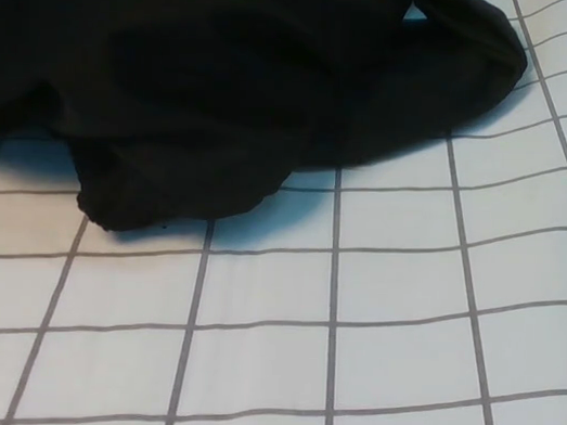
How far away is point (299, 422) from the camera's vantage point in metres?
0.29

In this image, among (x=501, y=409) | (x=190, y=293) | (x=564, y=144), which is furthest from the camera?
(x=564, y=144)

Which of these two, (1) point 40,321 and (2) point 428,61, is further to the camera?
(2) point 428,61

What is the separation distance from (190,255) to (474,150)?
13.0 cm

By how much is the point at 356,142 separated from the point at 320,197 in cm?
3.2

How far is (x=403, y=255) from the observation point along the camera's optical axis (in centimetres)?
35.4

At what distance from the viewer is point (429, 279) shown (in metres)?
0.34

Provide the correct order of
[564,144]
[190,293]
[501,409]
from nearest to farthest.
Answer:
[501,409], [190,293], [564,144]

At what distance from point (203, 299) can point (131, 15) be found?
101 mm

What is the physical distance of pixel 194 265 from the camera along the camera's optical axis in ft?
1.17

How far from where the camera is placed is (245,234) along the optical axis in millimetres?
369

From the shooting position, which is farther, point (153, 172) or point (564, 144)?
point (564, 144)

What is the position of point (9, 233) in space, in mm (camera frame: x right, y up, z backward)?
(-99, -8, -378)

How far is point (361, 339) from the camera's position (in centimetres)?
32.0

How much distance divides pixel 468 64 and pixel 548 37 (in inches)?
2.92

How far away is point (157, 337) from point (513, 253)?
12.9 cm

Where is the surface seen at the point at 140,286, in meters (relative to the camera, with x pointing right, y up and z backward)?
(-0.048, -0.026, -0.348)

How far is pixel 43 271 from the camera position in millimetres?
357

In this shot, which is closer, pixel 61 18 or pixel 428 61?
pixel 61 18

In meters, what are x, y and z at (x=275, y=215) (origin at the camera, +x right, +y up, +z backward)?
(-0.003, -0.001, -0.378)

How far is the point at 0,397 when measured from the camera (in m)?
0.31

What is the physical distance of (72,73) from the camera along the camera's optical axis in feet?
1.14

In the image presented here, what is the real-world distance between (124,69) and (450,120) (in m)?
0.15
